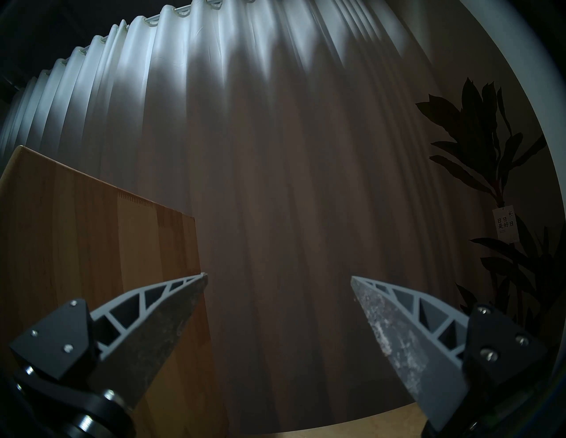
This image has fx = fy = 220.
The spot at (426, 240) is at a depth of 82.4 centimeters.
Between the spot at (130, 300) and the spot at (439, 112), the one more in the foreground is the spot at (130, 300).
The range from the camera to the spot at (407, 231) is 83.0 centimeters.
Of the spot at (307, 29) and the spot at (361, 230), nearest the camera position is the spot at (361, 230).
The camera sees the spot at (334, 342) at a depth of 76.6 centimeters.
